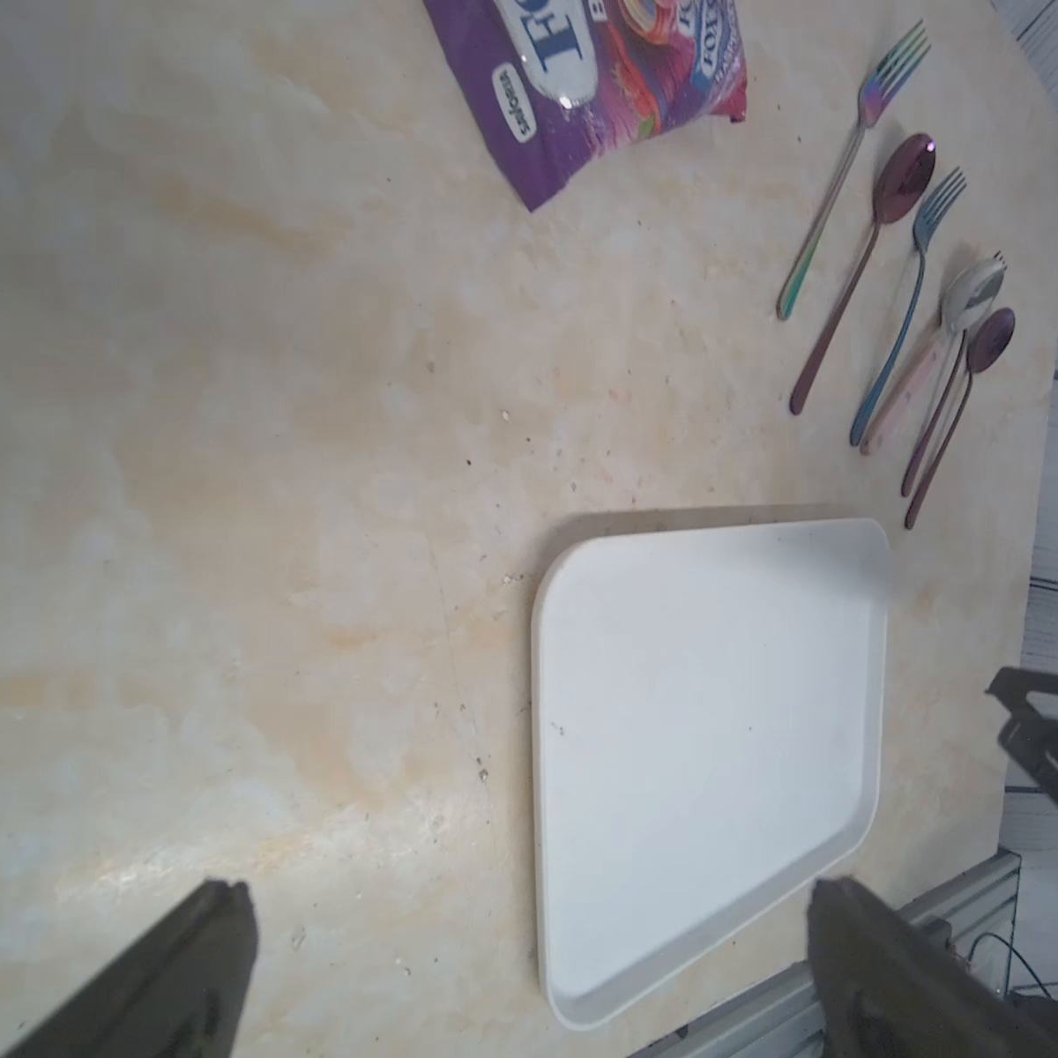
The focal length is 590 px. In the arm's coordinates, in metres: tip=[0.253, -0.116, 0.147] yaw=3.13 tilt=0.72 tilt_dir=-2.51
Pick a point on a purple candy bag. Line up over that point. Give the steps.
Purple candy bag: at (582, 78)
Spot straight below the gripper: (281, 685)
Error right in the picture ≈ 0.102 m
Error up in the picture ≈ 0.204 m
Picture right, in the arm's axes = (cos(yaw), sin(yaw)) = (cos(3.13), sin(3.13)) = (-1.000, 0.012)
Picture up, in the arm's axes = (-sin(yaw), cos(yaw)) = (-0.012, -1.000)
Move = error right × picture right + error up × picture up = 0.102 × (-1.000, 0.012) + 0.204 × (-0.012, -1.000) = (-0.104, -0.203) m
New position = tip + move = (0.253, -0.116) + (-0.104, -0.203) = (0.149, -0.319) m
Length of the move = √((-0.104)² + (-0.203)²) = 0.228 m
Lined up to begin with (within 0.02 m)? 0.228 ≥ 0.02, so no
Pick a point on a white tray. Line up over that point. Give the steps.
White tray: at (705, 637)
Spot straight below the gripper: (281, 685)
Error right in the picture ≈ 0.224 m
Error up in the picture ≈ -0.010 m, ignoring height (the point only appears above the landing spot because of the viewpoint)
Picture right, in the arm's axes = (cos(yaw), sin(yaw)) = (cos(3.13), sin(3.13)) = (-1.000, 0.012)
Picture up, in the arm's axes = (-sin(yaw), cos(yaw)) = (-0.012, -1.000)
Move = error right × picture right + error up × picture up = 0.224 × (-1.000, 0.012) + (-0.010) × (-0.012, -1.000) = (-0.224, 0.013) m
New position = tip + move = (0.253, -0.116) + (-0.224, 0.013) = (0.029, -0.103) m
Length of the move = √((-0.224)² + 0.013²) = 0.224 m
Lined up to begin with (within 0.02 m)? 0.224 ≥ 0.02, so no
